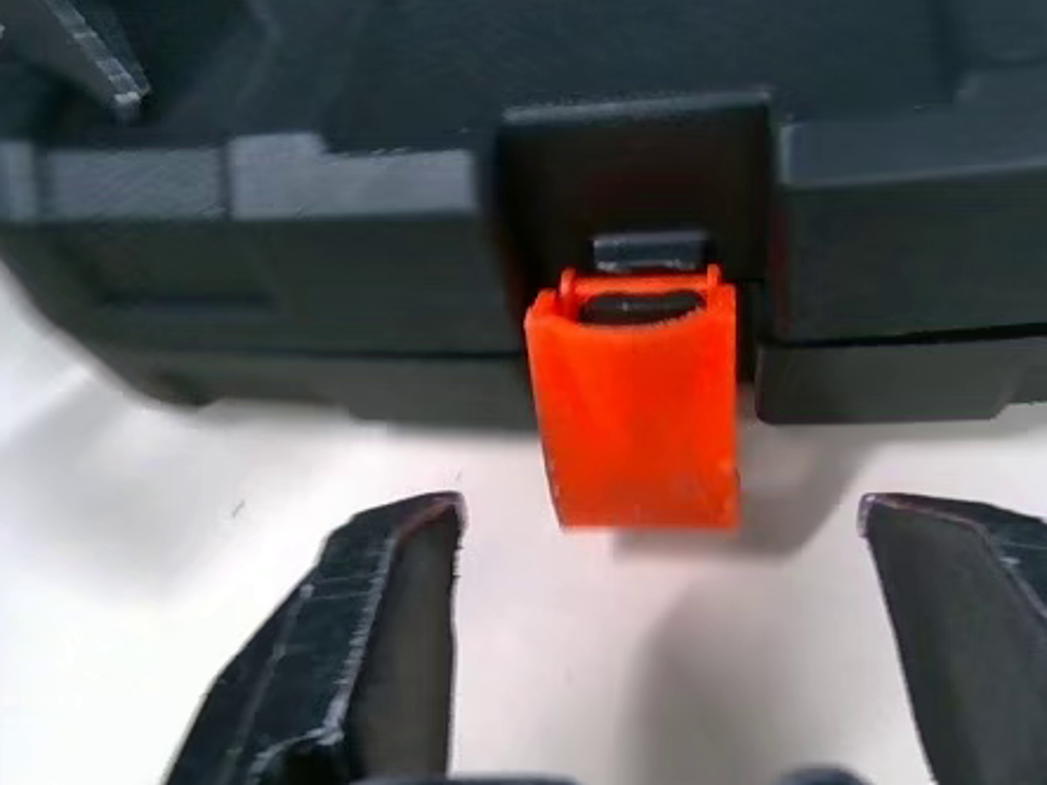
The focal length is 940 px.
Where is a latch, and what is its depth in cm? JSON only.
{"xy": [635, 399], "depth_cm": 12.2}
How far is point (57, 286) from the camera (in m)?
0.14
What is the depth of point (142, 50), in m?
0.14
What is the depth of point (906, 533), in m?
0.11
